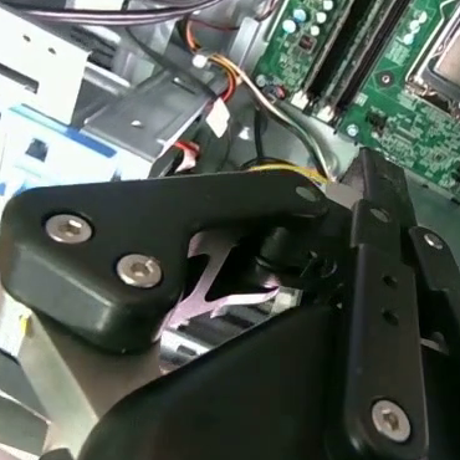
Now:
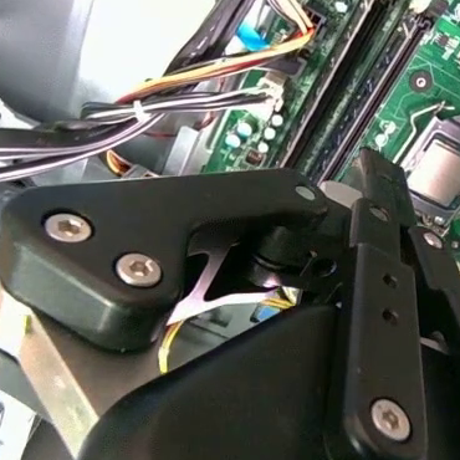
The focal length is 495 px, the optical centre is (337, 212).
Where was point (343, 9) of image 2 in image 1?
out of view
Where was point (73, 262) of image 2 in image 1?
on the gripper
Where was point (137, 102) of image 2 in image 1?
out of view
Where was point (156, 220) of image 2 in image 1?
on the gripper
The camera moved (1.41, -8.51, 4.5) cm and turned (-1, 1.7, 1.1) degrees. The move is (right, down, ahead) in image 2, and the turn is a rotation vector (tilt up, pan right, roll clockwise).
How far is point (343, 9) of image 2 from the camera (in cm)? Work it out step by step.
In image 1: out of view, so can't triangulate
Depth ≈ 22.6 cm
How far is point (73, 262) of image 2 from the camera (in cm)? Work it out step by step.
In image 1: it moves with the camera, so can't triangulate
Depth ≈ 7.0 cm
